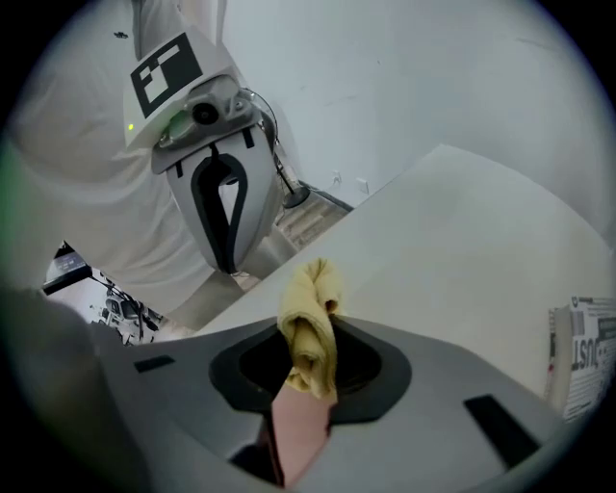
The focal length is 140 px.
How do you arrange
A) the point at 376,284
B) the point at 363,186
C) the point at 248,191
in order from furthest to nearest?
the point at 363,186 → the point at 376,284 → the point at 248,191

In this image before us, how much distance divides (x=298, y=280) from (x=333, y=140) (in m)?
1.034

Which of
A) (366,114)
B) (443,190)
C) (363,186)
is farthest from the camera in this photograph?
(363,186)

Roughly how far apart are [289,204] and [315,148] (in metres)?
0.825

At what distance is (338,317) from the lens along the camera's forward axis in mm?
96

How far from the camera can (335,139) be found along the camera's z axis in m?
0.810

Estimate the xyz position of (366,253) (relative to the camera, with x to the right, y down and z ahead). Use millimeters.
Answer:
(77, 11, 196)

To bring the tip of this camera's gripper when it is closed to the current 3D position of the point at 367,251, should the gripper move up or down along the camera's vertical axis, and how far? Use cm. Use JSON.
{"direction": "up", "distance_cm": 4.4}

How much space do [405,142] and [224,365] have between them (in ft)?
2.467

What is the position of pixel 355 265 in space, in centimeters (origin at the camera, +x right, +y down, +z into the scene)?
(6.1, 2.7, 19.3)

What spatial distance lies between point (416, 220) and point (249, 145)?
22.6 centimetres

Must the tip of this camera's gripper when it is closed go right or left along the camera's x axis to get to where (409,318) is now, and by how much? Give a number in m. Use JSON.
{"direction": "right", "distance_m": 0.112}

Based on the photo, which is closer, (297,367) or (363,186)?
(297,367)

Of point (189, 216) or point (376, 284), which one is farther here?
point (376, 284)

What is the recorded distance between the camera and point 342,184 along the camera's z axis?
43.65 inches

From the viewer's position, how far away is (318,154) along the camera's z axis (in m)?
1.103

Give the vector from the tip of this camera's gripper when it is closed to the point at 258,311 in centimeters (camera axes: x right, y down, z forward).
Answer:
(-7.7, 5.2, 10.8)

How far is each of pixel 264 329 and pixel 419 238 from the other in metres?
0.209

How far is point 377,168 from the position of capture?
70.3cm

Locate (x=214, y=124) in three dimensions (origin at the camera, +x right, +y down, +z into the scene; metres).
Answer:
(-0.073, -0.091, 0.079)

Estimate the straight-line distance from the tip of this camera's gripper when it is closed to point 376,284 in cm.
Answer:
10.6

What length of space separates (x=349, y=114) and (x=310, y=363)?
92.0 cm

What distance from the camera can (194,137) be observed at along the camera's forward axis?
0.263 ft

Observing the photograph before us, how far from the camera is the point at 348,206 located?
1256mm

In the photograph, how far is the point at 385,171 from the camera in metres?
0.671

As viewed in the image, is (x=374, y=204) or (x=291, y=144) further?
(x=291, y=144)

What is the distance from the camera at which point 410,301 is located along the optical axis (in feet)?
0.451
